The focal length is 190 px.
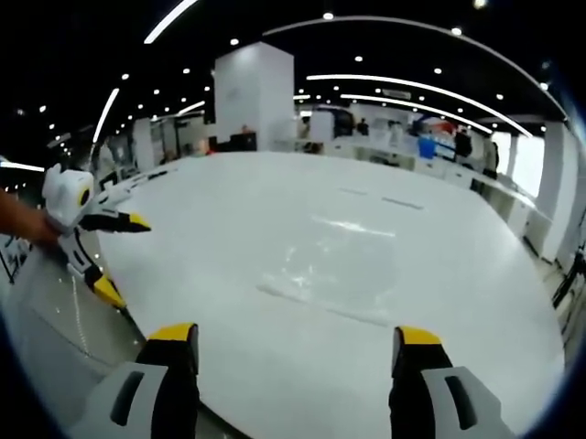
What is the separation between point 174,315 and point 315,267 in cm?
20.2

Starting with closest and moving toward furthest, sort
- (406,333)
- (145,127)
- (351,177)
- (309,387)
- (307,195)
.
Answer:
1. (406,333)
2. (309,387)
3. (307,195)
4. (351,177)
5. (145,127)

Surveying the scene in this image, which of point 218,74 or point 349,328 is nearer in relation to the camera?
point 349,328

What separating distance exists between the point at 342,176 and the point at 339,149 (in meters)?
1.699

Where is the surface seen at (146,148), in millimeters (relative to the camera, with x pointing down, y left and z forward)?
(-2039, 3549, 3331)

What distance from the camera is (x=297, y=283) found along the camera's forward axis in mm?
245

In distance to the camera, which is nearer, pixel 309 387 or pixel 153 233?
pixel 309 387

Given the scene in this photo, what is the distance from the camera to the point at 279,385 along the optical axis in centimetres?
13.3

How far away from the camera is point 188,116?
3.866 metres

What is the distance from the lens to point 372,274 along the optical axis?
0.839 ft

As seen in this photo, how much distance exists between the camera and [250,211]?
432 mm

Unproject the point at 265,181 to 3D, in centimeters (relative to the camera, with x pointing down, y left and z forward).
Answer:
(-17.5, 9.6, 63.6)

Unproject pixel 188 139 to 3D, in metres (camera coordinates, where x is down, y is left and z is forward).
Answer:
(-2.463, 2.764, 4.114)

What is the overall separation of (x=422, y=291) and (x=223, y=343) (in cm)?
26.0

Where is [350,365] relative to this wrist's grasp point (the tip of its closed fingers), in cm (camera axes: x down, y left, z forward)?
(7.1, -4.3, 2.0)

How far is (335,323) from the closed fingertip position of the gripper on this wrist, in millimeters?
85

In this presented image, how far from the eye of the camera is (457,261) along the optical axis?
0.869 ft

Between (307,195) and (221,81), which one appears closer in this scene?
(307,195)

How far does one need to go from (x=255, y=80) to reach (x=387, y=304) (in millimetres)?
2855

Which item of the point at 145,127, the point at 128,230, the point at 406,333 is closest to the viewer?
the point at 406,333

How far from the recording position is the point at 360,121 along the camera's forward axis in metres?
4.528

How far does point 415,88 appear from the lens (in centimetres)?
333.9

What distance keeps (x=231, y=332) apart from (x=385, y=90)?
5975mm

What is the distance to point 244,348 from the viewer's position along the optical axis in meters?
0.165

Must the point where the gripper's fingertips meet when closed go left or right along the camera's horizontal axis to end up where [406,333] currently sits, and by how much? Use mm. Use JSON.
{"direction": "right", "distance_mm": 49}

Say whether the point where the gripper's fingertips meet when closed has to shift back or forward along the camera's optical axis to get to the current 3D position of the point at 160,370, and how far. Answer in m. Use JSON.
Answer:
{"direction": "back", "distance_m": 0.076}

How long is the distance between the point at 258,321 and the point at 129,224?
0.836ft
